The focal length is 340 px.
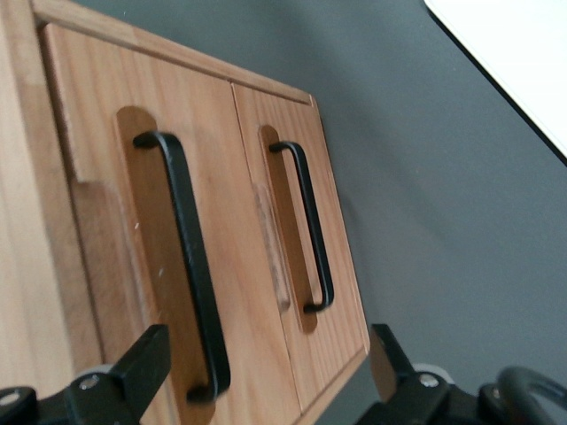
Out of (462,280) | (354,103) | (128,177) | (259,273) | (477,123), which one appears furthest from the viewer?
(354,103)

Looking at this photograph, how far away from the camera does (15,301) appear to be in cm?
17.3

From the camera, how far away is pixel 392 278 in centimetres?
41.3

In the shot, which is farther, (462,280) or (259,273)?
(462,280)

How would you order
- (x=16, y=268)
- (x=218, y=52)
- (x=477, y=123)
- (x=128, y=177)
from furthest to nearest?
(x=218, y=52) → (x=477, y=123) → (x=128, y=177) → (x=16, y=268)

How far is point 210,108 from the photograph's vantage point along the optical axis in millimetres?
274

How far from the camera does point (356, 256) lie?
0.435m

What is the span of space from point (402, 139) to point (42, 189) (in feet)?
1.137

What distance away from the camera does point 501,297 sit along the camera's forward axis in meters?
0.353

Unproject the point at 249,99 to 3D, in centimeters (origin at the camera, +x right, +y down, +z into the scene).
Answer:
(-3.6, -10.7, 32.1)

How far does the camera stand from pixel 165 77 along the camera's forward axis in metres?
0.243

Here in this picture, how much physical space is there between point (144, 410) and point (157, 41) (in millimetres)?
234

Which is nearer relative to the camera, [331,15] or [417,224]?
[417,224]

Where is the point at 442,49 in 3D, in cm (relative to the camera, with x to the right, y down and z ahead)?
(16.4, -17.4, 35.9)

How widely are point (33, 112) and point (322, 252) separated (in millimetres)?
243

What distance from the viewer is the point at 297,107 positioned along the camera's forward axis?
0.399 meters

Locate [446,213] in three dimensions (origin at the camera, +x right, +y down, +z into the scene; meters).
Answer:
(0.175, 0.001, 0.374)

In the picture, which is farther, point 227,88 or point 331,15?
point 331,15

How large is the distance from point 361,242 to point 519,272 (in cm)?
16.9

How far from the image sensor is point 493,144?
1.125 ft

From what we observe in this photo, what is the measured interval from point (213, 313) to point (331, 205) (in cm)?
24.6

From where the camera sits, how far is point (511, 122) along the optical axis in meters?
0.333

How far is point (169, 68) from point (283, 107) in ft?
0.492
